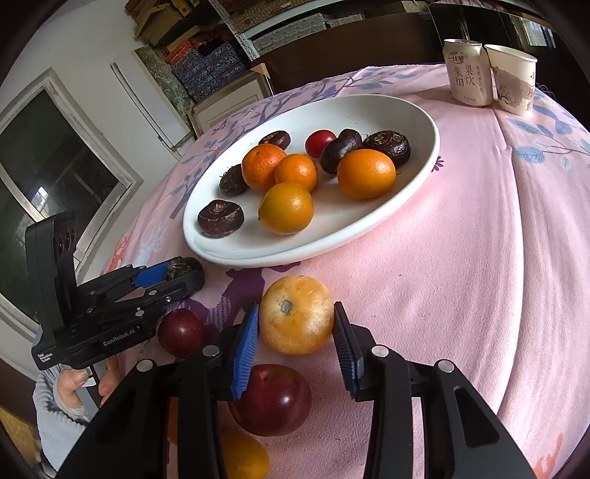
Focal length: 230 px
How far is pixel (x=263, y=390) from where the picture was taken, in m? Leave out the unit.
0.085
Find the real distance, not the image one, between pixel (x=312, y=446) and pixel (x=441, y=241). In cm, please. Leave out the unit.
13.9
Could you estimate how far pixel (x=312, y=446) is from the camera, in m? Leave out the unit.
0.086
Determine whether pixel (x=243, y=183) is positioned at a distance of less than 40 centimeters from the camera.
yep
